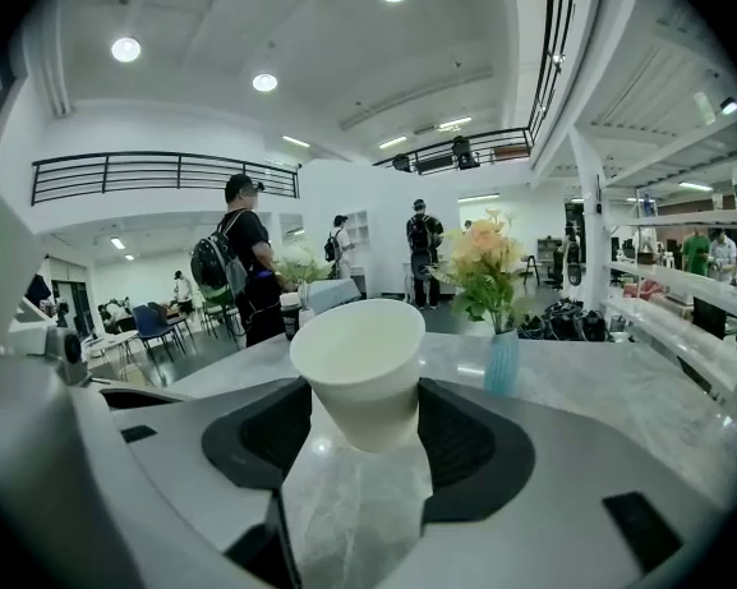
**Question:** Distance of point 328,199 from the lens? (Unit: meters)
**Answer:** 3.995 m

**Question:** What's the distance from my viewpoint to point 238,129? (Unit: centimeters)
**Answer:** 317.1 cm

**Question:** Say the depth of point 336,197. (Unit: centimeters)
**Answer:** 392.0 cm

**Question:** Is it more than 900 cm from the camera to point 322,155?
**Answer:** Nope

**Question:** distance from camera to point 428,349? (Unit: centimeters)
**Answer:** 49.4 cm

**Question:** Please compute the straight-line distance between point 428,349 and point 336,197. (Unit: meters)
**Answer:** 4.205 m

